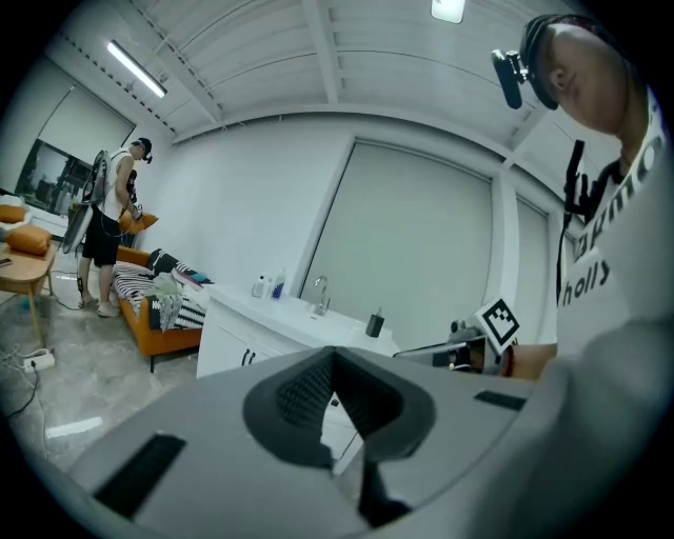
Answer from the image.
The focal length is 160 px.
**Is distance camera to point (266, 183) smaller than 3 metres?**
yep

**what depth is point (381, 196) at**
about 1.34 metres

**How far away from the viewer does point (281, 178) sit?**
about 1.33 metres

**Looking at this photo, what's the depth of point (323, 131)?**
about 1.37 metres

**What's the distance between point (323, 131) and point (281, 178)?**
about 0.73 metres

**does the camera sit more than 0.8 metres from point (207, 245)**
yep

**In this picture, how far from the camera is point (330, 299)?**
about 1.29 metres

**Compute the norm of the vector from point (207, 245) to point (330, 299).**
about 1.35 metres

